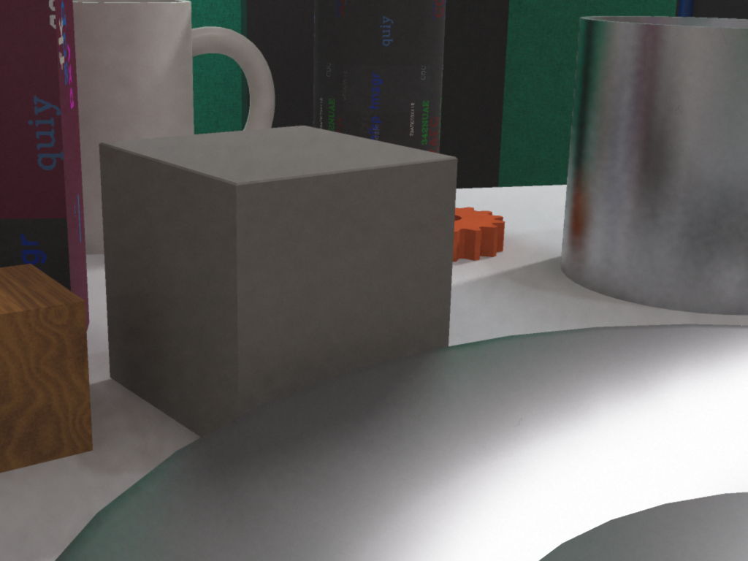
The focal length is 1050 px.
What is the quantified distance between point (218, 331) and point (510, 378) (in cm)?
6.2

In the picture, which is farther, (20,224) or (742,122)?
(742,122)

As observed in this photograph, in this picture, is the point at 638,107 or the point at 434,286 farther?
the point at 638,107

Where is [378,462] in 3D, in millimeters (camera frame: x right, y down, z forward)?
(1, 32, 188)

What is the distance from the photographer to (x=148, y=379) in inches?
9.49

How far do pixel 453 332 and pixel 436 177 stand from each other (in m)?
0.08

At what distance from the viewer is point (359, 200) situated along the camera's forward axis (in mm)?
219

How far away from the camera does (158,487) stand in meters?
0.17

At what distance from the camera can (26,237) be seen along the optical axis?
0.813 feet

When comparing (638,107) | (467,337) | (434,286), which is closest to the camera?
(434,286)

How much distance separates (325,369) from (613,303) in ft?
0.44

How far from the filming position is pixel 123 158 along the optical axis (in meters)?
0.23

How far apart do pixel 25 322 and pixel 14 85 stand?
64mm

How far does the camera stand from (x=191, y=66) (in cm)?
38.6

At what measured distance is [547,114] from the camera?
2989 mm

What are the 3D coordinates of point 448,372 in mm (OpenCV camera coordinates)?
(16, 19, 221)

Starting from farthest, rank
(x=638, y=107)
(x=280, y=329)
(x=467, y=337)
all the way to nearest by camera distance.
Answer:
(x=638, y=107) > (x=467, y=337) > (x=280, y=329)

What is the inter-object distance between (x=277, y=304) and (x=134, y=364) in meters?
0.05

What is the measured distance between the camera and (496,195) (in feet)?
1.60

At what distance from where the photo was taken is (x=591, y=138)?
0.33m

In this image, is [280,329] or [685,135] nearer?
[280,329]

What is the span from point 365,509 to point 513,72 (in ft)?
9.30

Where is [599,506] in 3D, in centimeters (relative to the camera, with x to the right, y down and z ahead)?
(4.1, 4.1, 19.1)
